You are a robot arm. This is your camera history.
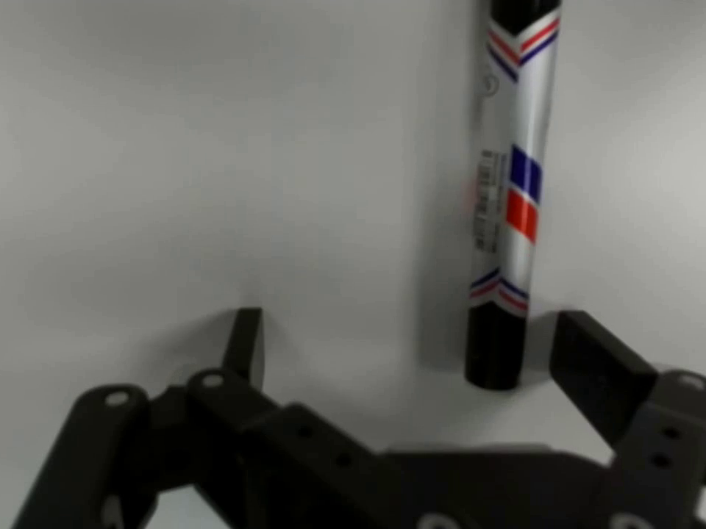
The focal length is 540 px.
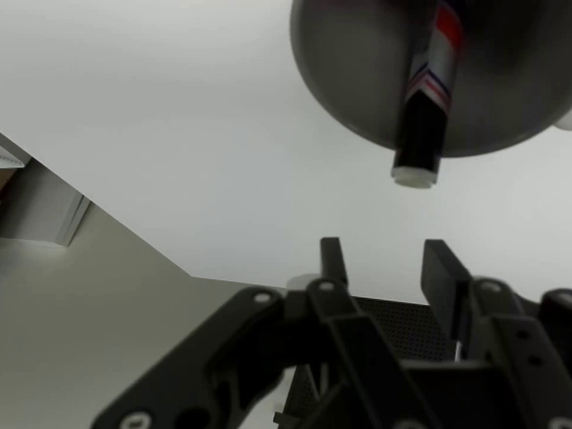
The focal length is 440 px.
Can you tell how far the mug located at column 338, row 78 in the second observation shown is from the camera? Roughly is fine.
16 cm
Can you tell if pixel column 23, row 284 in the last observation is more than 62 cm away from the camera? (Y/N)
Y
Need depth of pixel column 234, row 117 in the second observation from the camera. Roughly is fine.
39 cm
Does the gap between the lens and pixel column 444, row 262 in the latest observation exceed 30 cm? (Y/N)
N
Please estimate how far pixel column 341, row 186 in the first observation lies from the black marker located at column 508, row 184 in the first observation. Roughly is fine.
4 cm
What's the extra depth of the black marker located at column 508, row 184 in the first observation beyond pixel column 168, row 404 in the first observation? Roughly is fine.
2 cm
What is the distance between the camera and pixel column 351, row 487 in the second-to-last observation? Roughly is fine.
8 cm
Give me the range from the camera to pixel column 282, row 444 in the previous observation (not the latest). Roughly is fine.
9 cm
